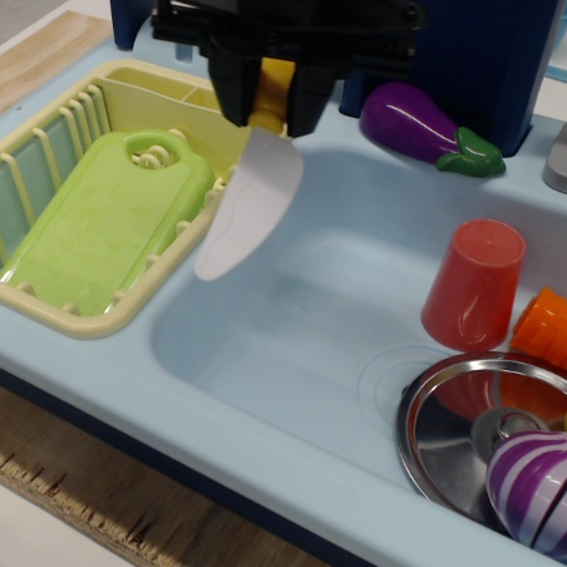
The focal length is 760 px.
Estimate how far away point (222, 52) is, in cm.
28.5
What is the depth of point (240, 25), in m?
0.291
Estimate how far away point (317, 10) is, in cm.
26.2
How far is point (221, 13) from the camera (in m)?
0.273
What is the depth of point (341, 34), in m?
0.278
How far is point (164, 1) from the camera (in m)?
0.285
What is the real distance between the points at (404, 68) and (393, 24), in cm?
2.3
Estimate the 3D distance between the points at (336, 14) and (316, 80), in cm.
2.7
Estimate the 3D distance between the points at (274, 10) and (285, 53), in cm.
2.9
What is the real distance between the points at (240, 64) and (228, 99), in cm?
2.1
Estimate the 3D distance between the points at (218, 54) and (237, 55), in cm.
0.7
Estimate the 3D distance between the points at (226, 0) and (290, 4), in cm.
2.6
